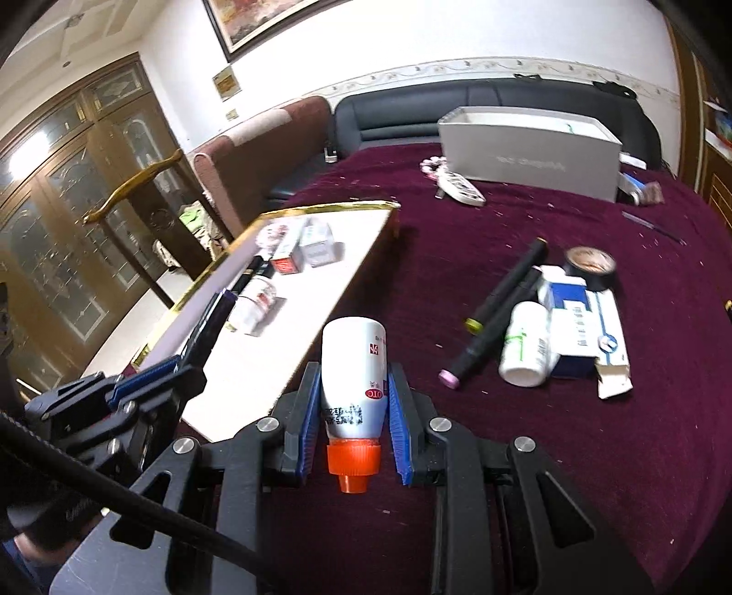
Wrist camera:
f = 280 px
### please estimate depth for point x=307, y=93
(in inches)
63 in.

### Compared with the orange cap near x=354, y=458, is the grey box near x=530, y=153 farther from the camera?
yep

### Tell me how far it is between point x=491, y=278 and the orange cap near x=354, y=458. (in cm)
I'd say 23 cm.

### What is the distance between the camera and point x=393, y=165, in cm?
Approximately 53 cm.

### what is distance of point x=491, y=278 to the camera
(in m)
0.25 m.

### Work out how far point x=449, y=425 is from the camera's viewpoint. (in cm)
Around 8 cm.

